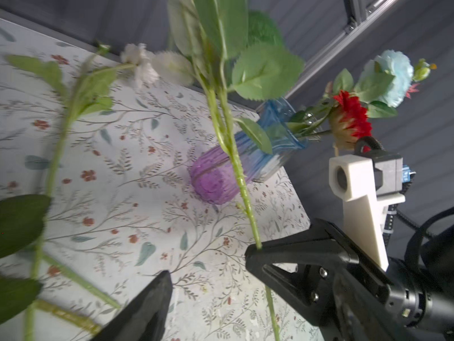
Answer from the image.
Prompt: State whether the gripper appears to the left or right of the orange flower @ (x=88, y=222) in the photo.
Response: right

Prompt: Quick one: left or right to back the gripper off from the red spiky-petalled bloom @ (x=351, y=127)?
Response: left

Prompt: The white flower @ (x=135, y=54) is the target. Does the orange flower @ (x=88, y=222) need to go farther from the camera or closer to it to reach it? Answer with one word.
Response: farther

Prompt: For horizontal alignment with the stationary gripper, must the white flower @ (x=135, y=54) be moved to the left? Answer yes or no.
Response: no

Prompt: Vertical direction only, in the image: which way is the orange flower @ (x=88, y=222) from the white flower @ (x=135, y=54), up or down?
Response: down

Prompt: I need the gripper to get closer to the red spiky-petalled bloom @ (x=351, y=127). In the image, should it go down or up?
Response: up

